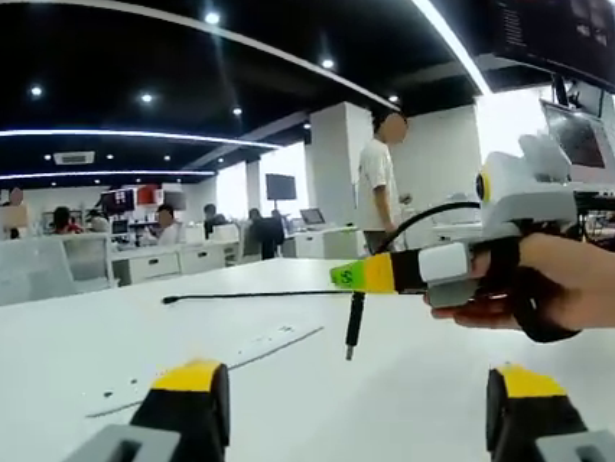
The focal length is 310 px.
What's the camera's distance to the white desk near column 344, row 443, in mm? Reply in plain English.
The range from the camera to the white desk near column 344, row 443 is 157 mm.
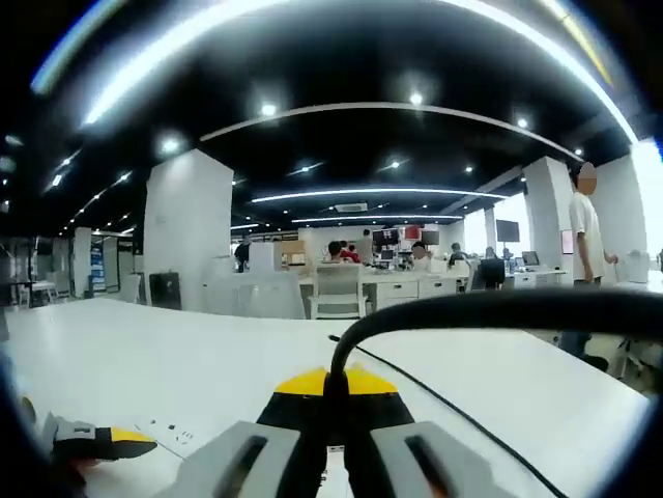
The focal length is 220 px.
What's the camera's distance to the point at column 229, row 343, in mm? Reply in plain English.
The range from the camera to the point at column 229, row 343 is 504 mm.
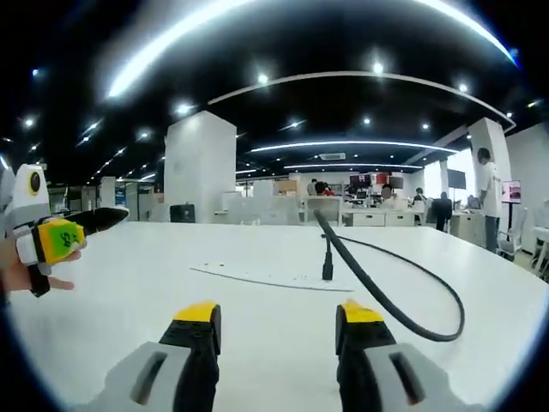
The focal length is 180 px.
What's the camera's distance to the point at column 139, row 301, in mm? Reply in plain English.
The range from the camera to the point at column 139, row 301 is 178 mm.
